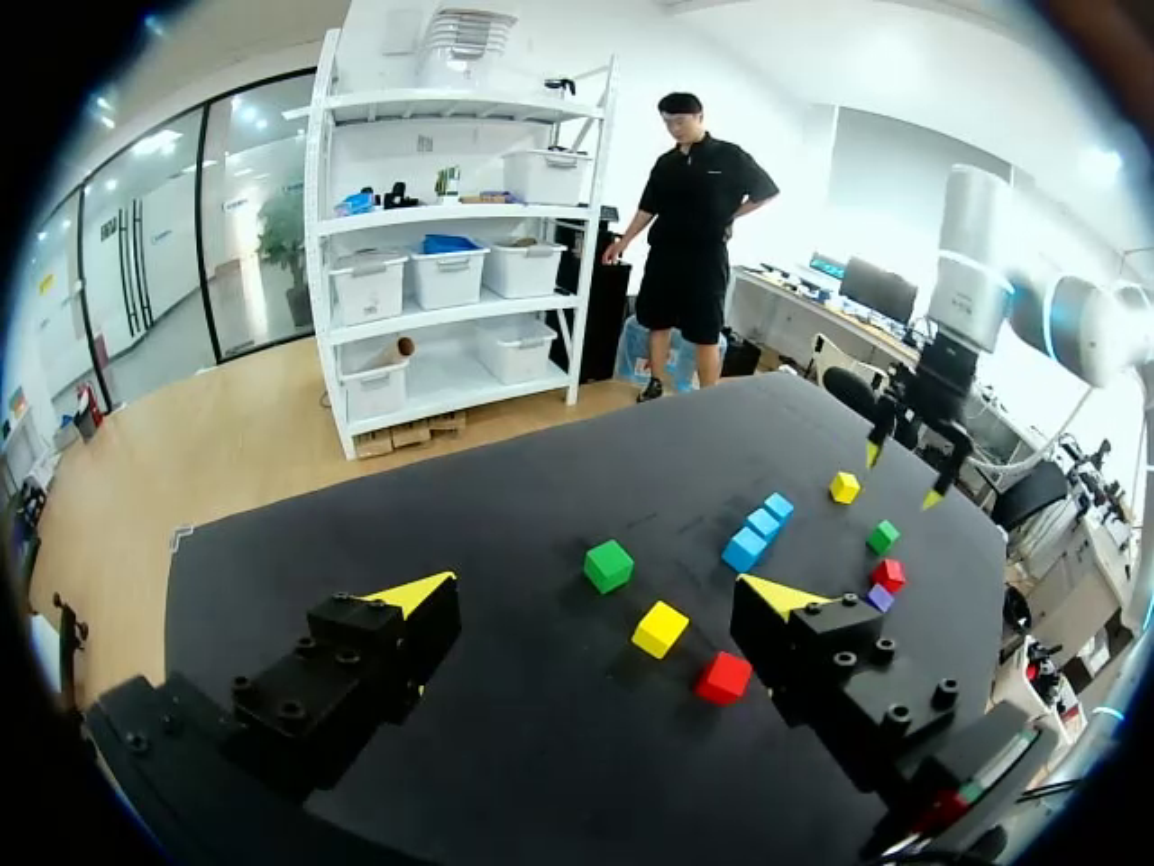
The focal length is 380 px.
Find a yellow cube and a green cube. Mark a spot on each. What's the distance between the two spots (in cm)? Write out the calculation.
Yellow cube: pixel (662, 623), depth: about 26.3 cm
Green cube: pixel (606, 563), depth: about 30.4 cm
Difference in the image plane: about 5.6 cm
Depth difference = 30.4 - 26.3 = 4.1 cm
Distance = sqrt(difference in the image plane^2 + depth difference^2) = sqrt(5.6^2 + 4.1^2) = 6.9 cm
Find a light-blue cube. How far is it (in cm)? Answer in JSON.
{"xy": [747, 545], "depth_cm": 33.4}
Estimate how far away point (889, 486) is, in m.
0.499
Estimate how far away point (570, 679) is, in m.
0.242
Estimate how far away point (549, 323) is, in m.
1.915
